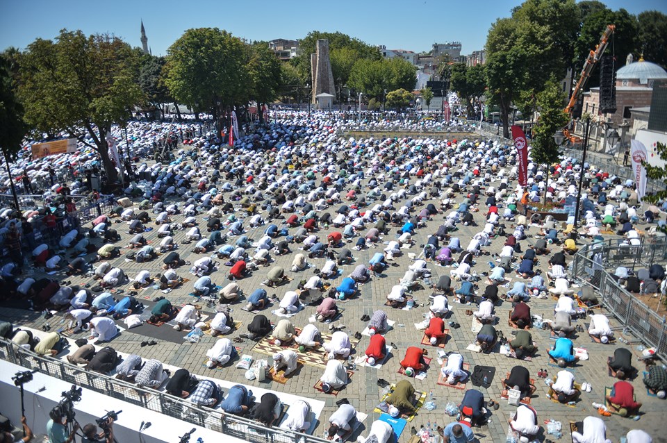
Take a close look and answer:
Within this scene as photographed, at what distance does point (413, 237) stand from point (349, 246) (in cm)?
342

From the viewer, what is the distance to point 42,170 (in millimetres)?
38438

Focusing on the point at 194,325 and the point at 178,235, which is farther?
the point at 178,235

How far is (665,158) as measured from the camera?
1223 centimetres

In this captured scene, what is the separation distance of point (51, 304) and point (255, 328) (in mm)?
8124

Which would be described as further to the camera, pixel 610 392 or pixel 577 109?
pixel 577 109

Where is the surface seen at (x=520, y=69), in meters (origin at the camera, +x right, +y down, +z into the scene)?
(18.87, -15.37, 44.78)

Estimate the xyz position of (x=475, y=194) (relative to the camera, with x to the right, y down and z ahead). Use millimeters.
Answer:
(9056, -1749, 28328)

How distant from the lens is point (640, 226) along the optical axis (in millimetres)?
22688

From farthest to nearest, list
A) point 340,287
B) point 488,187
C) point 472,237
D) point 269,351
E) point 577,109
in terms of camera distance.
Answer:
point 577,109 → point 488,187 → point 472,237 → point 340,287 → point 269,351

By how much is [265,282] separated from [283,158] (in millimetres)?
26471

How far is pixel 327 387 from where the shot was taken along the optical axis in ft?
37.1

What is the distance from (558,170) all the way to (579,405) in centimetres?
2641

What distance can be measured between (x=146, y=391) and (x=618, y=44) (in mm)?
62415

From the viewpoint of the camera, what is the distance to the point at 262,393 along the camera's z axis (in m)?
11.3

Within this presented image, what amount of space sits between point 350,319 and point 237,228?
10.4m

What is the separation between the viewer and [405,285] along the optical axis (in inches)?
647

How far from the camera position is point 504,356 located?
41.4ft

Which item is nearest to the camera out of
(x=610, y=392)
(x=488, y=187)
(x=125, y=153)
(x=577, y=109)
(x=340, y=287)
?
(x=610, y=392)

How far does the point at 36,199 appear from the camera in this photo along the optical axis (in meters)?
29.9

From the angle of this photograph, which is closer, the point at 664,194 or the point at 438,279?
the point at 664,194

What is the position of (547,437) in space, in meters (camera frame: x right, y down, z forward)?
(4.68, 4.74, 9.73)

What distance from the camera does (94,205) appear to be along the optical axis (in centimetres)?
2636
